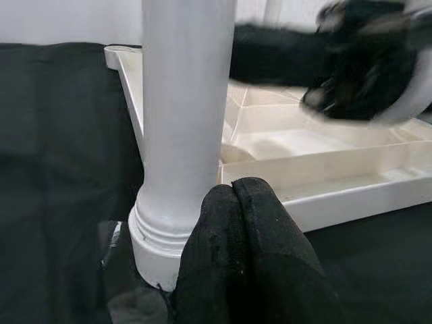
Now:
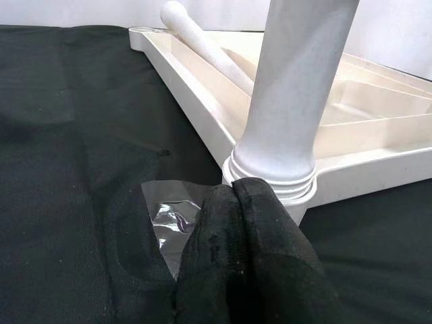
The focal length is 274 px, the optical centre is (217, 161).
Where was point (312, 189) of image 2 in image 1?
hidden
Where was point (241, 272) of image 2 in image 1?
on the gripper
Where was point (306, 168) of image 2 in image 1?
hidden
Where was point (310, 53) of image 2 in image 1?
moved
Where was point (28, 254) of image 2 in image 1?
out of view
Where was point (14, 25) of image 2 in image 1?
out of view
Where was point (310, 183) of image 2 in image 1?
hidden
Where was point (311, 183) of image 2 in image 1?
hidden
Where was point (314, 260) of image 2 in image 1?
on the gripper
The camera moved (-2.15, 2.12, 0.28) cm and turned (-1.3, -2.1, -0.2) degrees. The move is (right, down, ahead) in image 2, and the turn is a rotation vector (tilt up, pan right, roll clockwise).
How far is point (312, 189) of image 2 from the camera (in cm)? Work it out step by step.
Match in image 1: hidden, so can't triangulate
Depth ~ 14.2 cm
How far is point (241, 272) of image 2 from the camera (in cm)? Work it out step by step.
Match in image 1: it moves with the camera, so can't triangulate
Depth ~ 5.9 cm
